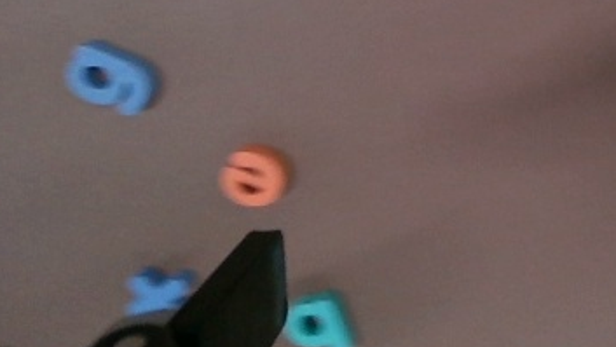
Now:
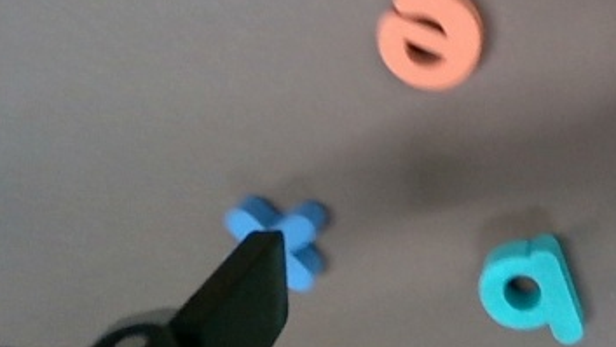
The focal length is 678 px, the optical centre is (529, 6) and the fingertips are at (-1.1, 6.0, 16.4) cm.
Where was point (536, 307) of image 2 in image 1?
[320, 334]
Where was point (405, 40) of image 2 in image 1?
[234, 180]
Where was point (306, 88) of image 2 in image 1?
[179, 204]
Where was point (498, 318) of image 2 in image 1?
[295, 341]
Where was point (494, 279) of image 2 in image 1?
[294, 318]
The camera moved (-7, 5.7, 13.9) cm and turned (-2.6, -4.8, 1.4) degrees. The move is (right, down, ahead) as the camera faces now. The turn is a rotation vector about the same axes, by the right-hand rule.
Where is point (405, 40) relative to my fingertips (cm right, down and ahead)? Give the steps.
In image 1: (234, 180)
Lens distortion: small
Without the rotation = (234, 180) rotated by (2.6, 4.8, -1.4) degrees = (306, 149)
Parallax in y = 149 - 40 = 109 px
Pixels from centre = 149 - 6 = 143 px
Depth = (focal length × move down - pixels from centre × move ahead) / parallax = (678 × 5.7 - 143 × 13.9) / 109 = (3864.6 - 1987.7) / 109 = 1876.9 / 109 = 17.2 cm
Right of the camera = (x - centre x) × depth / focal length = (405 - 529) × 17.2 / 678 = -3.1 cm
Down from the camera = (y - centre y) × depth / focal length = (40 - 6) × 17.2 / 678 = 0.9 cm
From the fingertips = (right, down, depth) - fingertips = (-3.1, 0.9, 17.2) - (-1.1, 6.0, 16.4) = (-2.0, -5.1, 0.8) cm
Between the fingers? no
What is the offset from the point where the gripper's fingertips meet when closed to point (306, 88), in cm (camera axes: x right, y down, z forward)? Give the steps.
In image 1: (179, 204)
Lens distortion: small
Without the rotation = (179, 204) rotated by (2.6, 4.8, -1.4) degrees = (256, 172)
Parallax in y = 172 - 88 = 84 px
Pixels from centre = 172 - 6 = 166 px
Depth = (focal length × move down - pixels from centre × move ahead) / parallax = (678 × 5.7 - 166 × 13.9) / 84 = (3864.6 - 2307.4) / 84 = 1557.2 / 84 = 18.5 cm
Right of the camera = (x - centre x) × depth / focal length = (306 - 529) × 18.5 / 678 = -6.1 cm
Down from the camera = (y - centre y) × depth / focal length = (88 - 6) × 18.5 / 678 = 2.2 cm
From the fingertips = (right, down, depth) - fingertips = (-6.1, 2.2, 18.5) - (-1.1, 6.0, 16.4) = (-5.0, -3.8, 2.1) cm
Between the fingers? no
